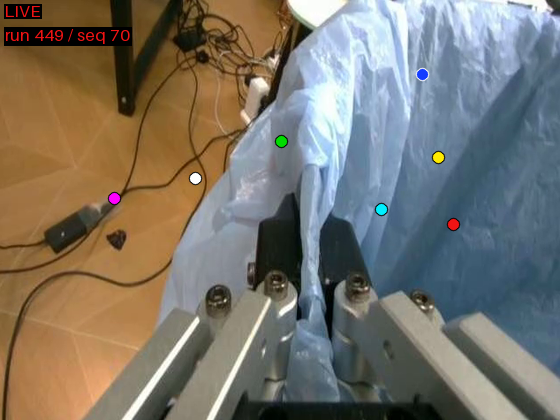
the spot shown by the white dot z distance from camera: 111.5 centimetres.
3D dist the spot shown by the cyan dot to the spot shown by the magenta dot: 99.8 centimetres.
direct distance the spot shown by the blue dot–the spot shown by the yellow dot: 4.0 centimetres.
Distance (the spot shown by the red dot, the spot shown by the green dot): 13.4 centimetres.
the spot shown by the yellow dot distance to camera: 17.3 centimetres.
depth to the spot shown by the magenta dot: 95.7 centimetres.
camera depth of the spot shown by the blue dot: 15.7 centimetres.
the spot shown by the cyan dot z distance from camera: 17.8 centimetres.
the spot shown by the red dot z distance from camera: 18.9 centimetres.
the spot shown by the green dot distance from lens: 12.5 centimetres.
